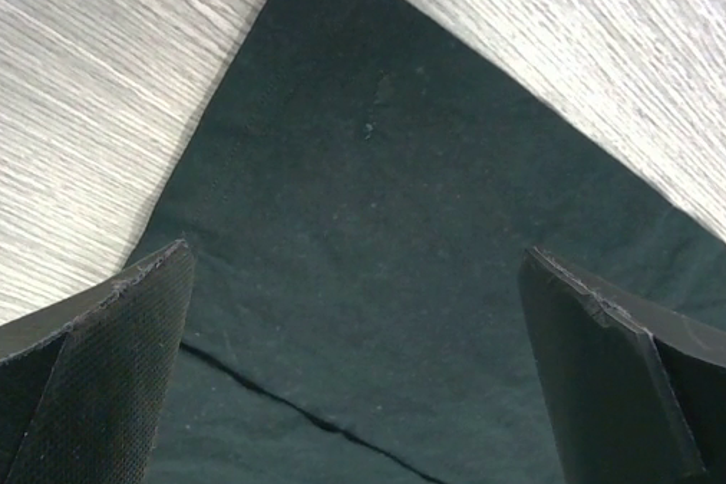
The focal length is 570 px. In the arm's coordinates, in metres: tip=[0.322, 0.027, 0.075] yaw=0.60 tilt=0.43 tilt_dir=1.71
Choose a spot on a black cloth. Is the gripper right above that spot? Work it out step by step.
Black cloth: at (366, 181)
Going straight down, the gripper lands at: (326, 153)
Offset right in the image: about 0.015 m
Offset up in the image: about -0.013 m
Image right, in the arm's axes = (cos(yaw), sin(yaw)) = (cos(0.60), sin(0.60)) = (0.825, 0.565)
Image up, in the arm's axes = (-sin(yaw), cos(yaw)) = (-0.565, 0.825)
Move = offset right * image right + offset up * image up = 0.015 * (0.825, 0.565) + (-0.013) * (-0.565, 0.825) = (0.020, -0.002) m
New position = tip + move = (0.322, 0.027) + (0.020, -0.002) = (0.342, 0.025) m
Length of the move = sqrt(0.020^2 + (-0.002)^2) = 0.02010 m
Lined up (within 0.02 m)? 0.02010 >= 0.02, so no
